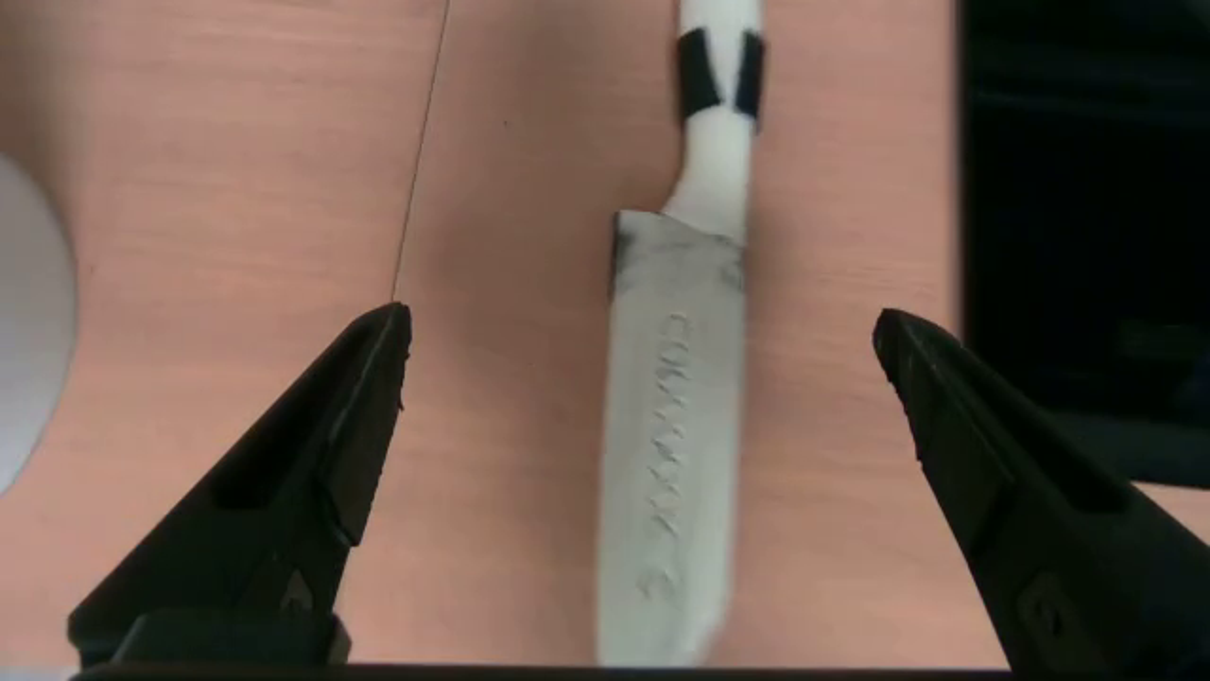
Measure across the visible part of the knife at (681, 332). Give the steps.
Actual size ~ 4.3 cm
Edges: (608, 328), (744, 336)
Apparent size = sqrt((744 - 608)**2 + (336 - 328)**2) = 136 px
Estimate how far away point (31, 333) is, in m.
0.184
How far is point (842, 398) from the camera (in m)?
0.196
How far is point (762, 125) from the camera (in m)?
0.218
